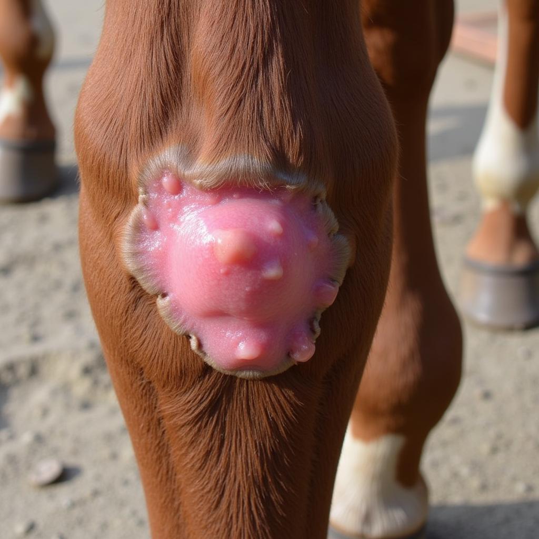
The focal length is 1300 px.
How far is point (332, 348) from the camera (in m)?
0.710
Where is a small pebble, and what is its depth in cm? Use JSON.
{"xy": [46, 472], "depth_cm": 112.7}
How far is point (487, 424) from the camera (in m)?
1.187
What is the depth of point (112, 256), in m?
0.704
